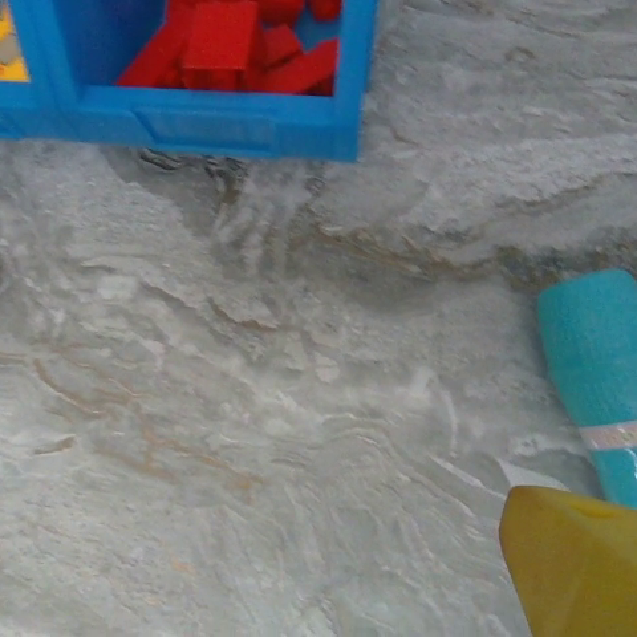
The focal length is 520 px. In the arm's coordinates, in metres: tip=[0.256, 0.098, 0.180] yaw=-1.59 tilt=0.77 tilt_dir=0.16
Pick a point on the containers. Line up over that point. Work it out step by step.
Containers: at (215, 126)
Going straight down, the gripper lands at: (310, 497)
Error right in the picture ~ -0.032 m
Error up in the picture ~ 0.176 m
Picture right, in the arm's axes = (cos(yaw), sin(yaw)) = (cos(-1.59), sin(-1.59)) = (-0.019, -1.000)
Picture up, in the arm's axes = (-sin(yaw), cos(yaw)) = (1.000, -0.019)
Move = error right * picture right + error up * picture up = -0.032 * (-0.019, -1.000) + 0.176 * (1.000, -0.019) = (0.177, 0.029) m
Goal = tip + move = (0.256, 0.098) + (0.177, 0.029) = (0.433, 0.127) m
Length of the move = sqrt(0.177**2 + 0.029**2) = 0.179 m
Lined up before moving (within 0.02 m)? 0.179 >= 0.02, so no
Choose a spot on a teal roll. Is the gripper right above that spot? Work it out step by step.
Teal roll: at (609, 373)
Going straight down, the gripper lands at: (310, 497)
Error right in the picture ~ 0.124 m
Error up in the picture ~ 0.044 m
Picture right, in the arm's axes = (cos(yaw), sin(yaw)) = (cos(-1.59), sin(-1.59)) = (-0.019, -1.000)
Picture up, in the arm's axes = (-sin(yaw), cos(yaw)) = (1.000, -0.019)
Move = error right * picture right + error up * picture up = 0.124 * (-0.019, -1.000) + 0.044 * (1.000, -0.019) = (0.042, -0.125) m
Goal = tip + move = (0.256, 0.098) + (0.042, -0.125) = (0.298, -0.027) m
Length of the move = sqrt(0.042**2 + (-0.125)**2) = 0.132 m
Lined up (within 0.02 m)? 0.132 >= 0.02, so no
